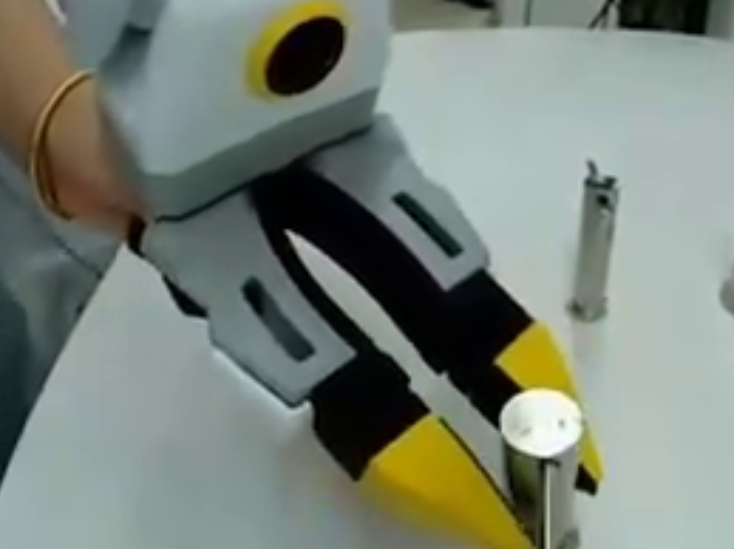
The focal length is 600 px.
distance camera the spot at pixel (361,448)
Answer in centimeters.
About 13.6cm
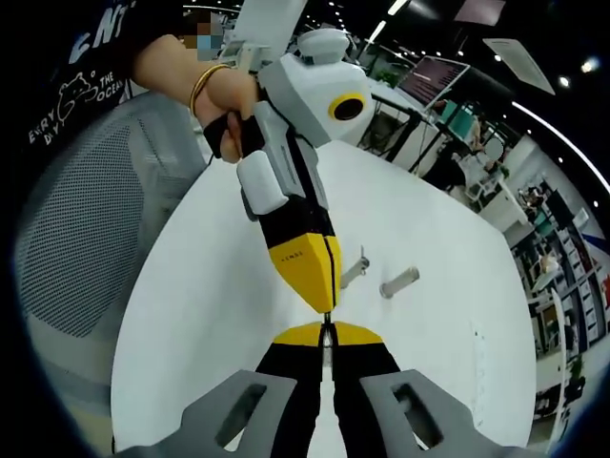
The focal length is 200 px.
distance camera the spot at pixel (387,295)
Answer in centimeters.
About 27.0cm
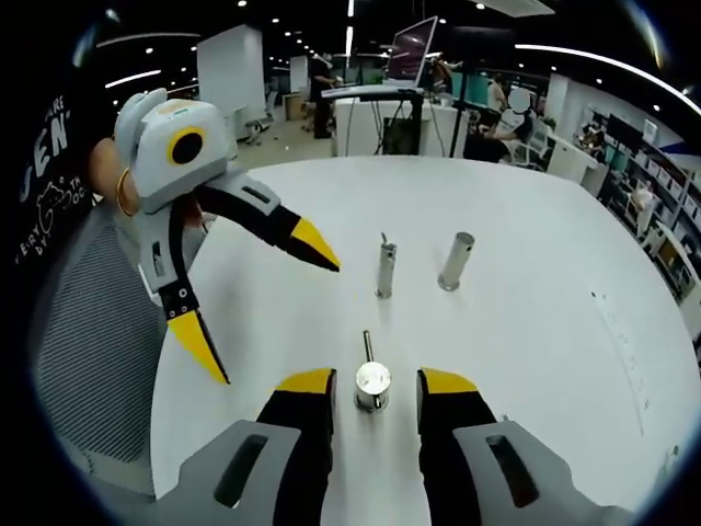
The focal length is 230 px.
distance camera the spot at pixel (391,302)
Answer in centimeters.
About 22.7cm
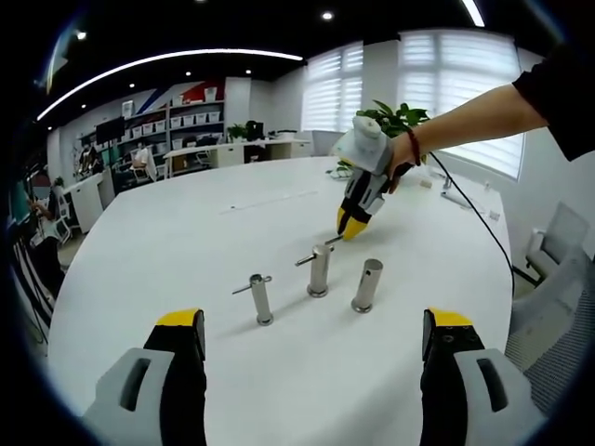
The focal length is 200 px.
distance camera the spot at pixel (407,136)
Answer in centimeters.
About 24.9cm
